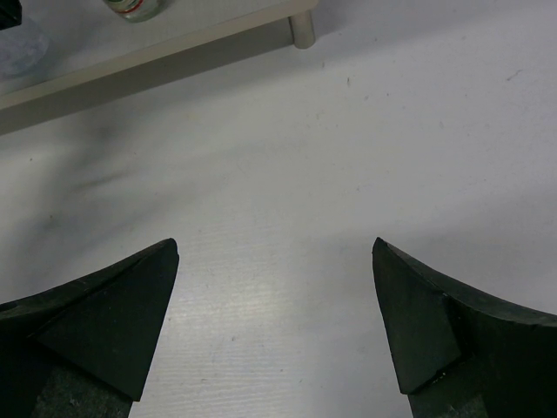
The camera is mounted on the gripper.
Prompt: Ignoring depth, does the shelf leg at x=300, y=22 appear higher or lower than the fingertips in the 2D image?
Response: higher

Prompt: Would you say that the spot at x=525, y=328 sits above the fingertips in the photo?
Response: no

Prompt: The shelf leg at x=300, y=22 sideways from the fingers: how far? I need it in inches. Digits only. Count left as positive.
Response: -0.7

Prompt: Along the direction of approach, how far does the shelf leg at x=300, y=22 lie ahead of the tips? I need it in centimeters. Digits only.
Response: 28.7

